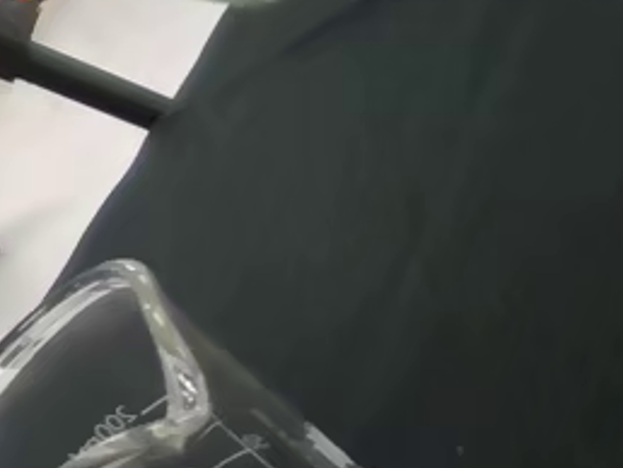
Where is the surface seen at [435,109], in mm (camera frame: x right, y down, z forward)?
(39, -39, 458)

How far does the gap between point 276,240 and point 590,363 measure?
7.41 inches

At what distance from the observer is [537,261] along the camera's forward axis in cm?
34.9

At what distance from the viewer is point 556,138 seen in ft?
1.264

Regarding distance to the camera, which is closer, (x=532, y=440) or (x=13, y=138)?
(x=532, y=440)

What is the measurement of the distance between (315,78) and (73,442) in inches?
12.30

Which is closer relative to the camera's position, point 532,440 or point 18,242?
point 532,440

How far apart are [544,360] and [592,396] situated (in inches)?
0.92

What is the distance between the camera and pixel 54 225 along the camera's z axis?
399.3 cm

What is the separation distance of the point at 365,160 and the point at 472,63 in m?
0.045

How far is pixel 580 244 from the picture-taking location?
340mm

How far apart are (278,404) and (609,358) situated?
9.2cm

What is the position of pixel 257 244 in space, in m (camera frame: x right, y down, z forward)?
(-0.018, 0.004, 0.487)

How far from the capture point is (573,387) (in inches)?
11.92

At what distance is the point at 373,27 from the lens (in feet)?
1.827

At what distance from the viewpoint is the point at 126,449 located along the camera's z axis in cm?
20.5

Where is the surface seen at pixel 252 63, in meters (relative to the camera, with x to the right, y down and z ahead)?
(-0.025, -0.073, 0.638)

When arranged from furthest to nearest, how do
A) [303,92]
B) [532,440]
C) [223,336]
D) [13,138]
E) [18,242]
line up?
[13,138] → [18,242] → [303,92] → [223,336] → [532,440]

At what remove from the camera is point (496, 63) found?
0.447 metres

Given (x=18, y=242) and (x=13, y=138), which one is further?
(x=13, y=138)

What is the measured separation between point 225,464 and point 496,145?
8.33 inches

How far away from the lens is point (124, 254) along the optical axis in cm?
58.5

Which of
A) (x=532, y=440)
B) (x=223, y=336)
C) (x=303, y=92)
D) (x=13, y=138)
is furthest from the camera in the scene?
(x=13, y=138)
